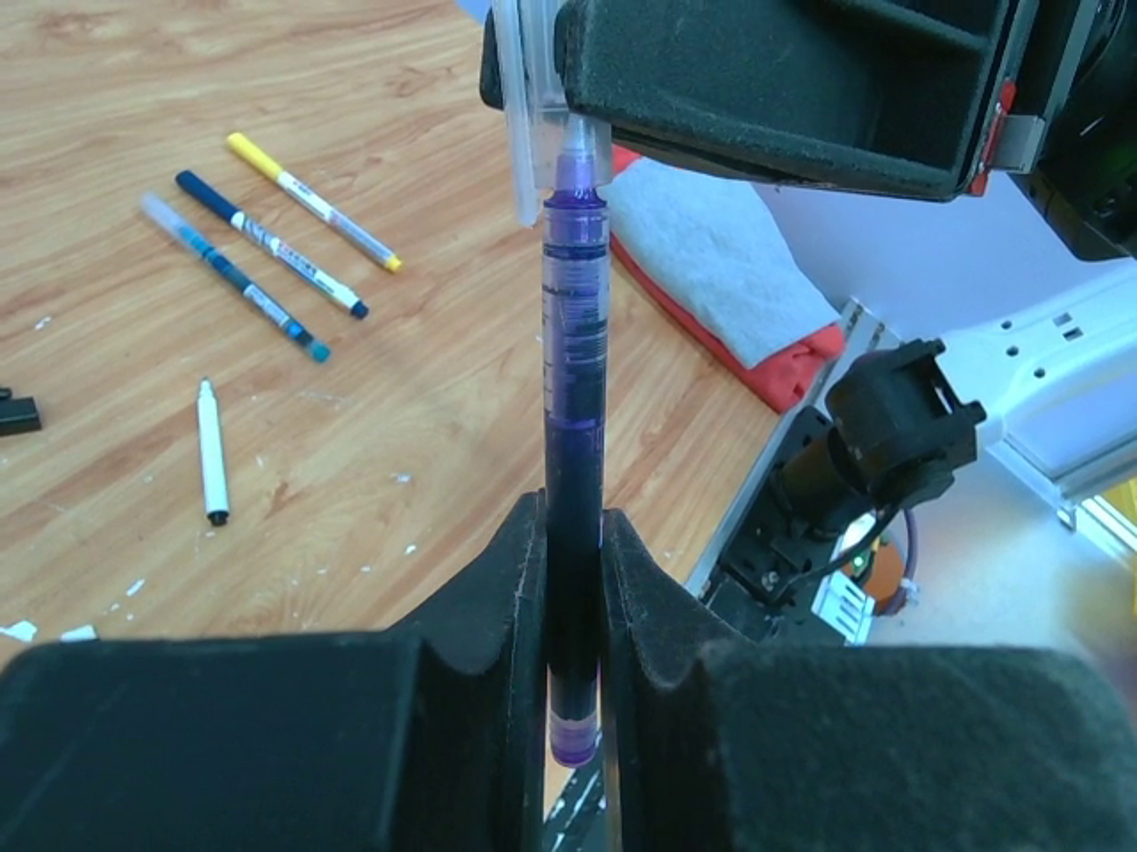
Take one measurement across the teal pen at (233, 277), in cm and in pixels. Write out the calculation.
True span ≈ 14.6 cm
Endpoints: (143, 197), (326, 360)
Span in pixels = √((326 − 143)² + (360 − 197)²) = 245 px
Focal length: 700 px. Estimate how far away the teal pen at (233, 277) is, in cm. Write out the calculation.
Depth = focal length × true span ÷ span in pixels = 700 × 14.6 ÷ 245 = 41.7 cm
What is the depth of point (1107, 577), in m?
0.667
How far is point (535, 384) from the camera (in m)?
0.473
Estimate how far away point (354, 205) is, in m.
0.488
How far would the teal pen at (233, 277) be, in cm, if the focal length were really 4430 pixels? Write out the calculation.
Depth = focal length × true span ÷ span in pixels = 4430 × 14.6 ÷ 245 = 264.0 cm
